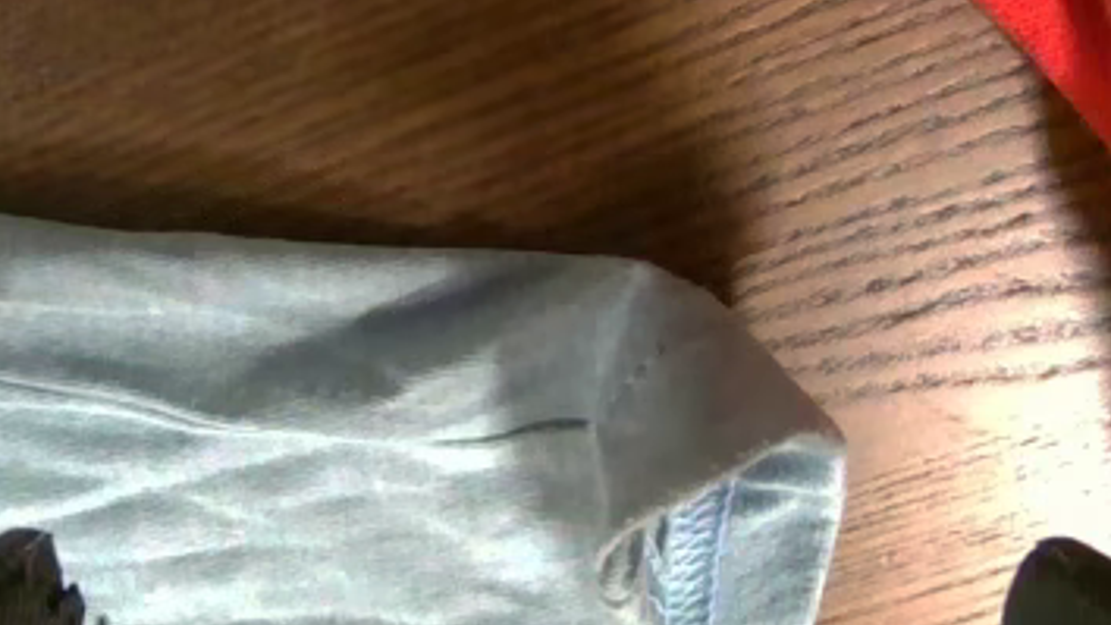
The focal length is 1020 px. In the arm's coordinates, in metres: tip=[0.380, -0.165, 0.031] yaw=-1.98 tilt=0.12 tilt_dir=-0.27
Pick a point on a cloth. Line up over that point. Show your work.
Cloth: at (425, 482)
Spot straight below the gripper: (543, 389)
Gap right in the picture ≈ -0.016 m
Gap up in the picture ≈ -0.013 m
Picture right, in the arm's axes = (cos(yaw), sin(yaw)) = (cos(-1.98), sin(-1.98)) = (-0.398, -0.917)
Picture up, in the arm's axes = (-sin(yaw), cos(yaw)) = (0.917, -0.398)
Move = gap right * picture right + gap up * picture up = -0.016 * (-0.398, -0.917) + (-0.013) * (0.917, -0.398) = (-0.006, 0.020) m
Target = tip + move = (0.380, -0.165) + (-0.006, 0.020) = (0.374, -0.145) m
Distance to move = sqrt((-0.006)^2 + 0.020^2) = 0.021 m
Lined up before the move (within 0.02 m)? 0.021 >= 0.02, so no
